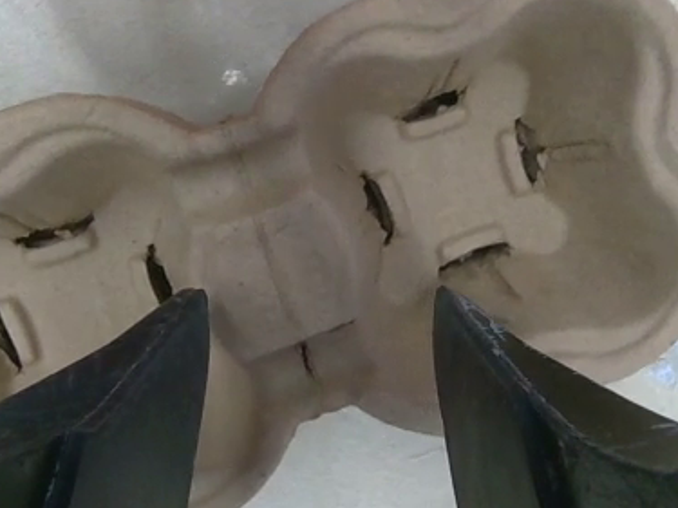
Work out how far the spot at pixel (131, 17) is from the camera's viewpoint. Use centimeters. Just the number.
20.6

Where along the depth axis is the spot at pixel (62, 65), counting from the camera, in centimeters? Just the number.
20.5

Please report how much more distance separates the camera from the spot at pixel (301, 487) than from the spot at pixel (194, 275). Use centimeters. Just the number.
8.3

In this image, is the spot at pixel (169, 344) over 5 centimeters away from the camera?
yes

